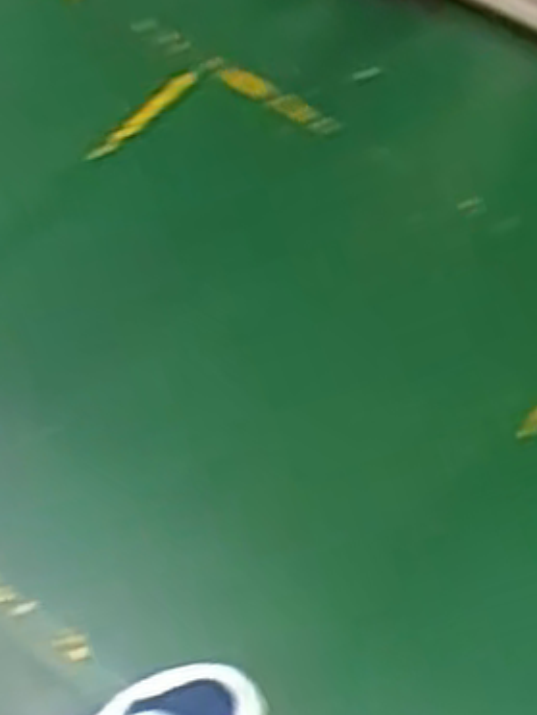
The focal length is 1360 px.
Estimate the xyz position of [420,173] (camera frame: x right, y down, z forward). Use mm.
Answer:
(108, -132, 1016)

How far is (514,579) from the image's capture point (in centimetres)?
85.5

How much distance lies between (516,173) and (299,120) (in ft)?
0.546

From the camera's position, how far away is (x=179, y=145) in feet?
3.354

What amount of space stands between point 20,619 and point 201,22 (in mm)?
577

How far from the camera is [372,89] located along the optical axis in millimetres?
1089

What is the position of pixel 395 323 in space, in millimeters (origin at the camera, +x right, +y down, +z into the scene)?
(84, -22, 933)

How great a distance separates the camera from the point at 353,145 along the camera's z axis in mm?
1048

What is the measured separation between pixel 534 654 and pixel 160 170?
433mm

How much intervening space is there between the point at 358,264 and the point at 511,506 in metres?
0.200

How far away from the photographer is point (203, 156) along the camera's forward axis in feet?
3.325

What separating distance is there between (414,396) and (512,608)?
15.4 centimetres

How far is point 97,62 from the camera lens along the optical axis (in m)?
1.069

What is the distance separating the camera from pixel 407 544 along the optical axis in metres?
0.874

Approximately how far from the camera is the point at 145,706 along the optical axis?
2.342 ft

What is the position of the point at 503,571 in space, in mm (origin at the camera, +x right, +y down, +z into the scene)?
(146, 134, 858)

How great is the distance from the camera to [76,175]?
99.7 centimetres
